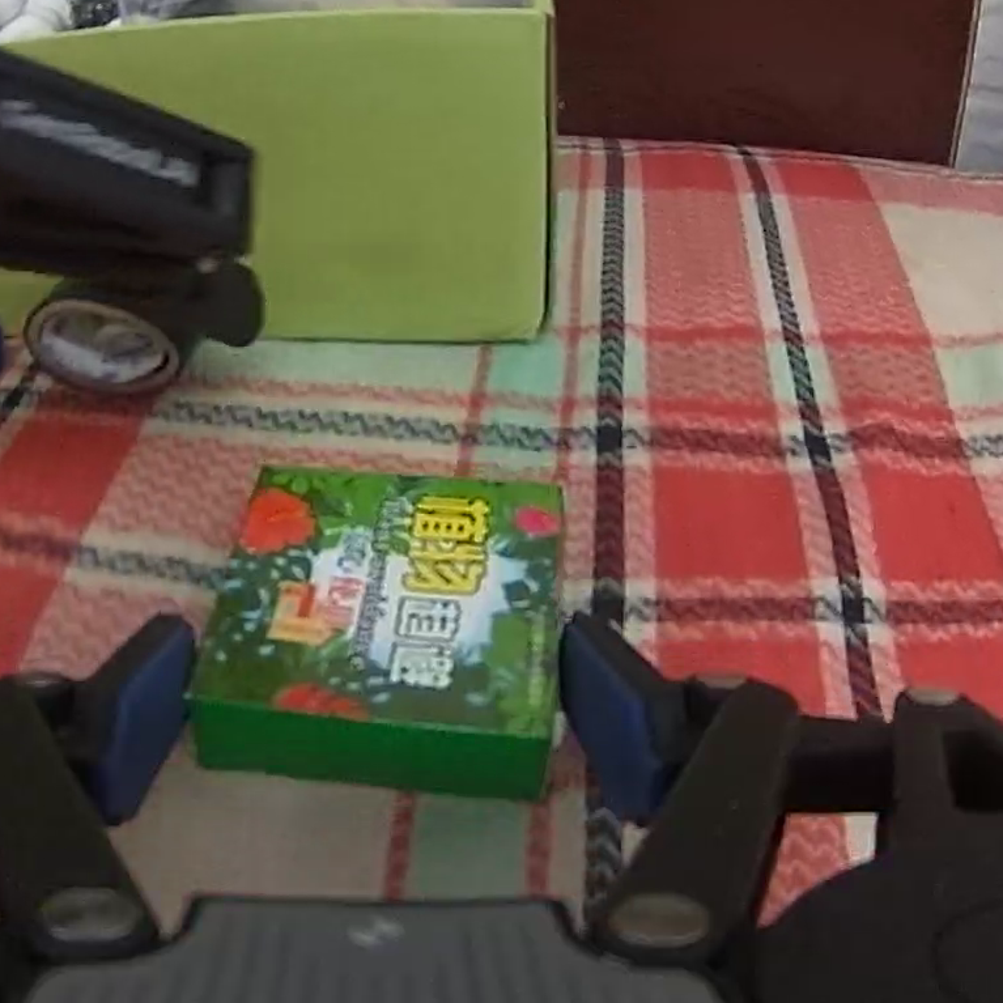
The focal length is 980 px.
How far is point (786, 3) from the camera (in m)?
0.322
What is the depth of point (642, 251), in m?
0.278
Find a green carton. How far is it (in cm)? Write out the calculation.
Position in the image: (381, 628)
Edge pixels: (211, 615), (552, 642)
Size in pixels = sqrt((552 - 211)^2 + (642 - 615)^2) = 342 px
Real size: about 4.7 cm
Distance = focal length * real size / size in pixels = 980 * 4.7 / 342 = 13.5 cm
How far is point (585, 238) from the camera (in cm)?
28.5
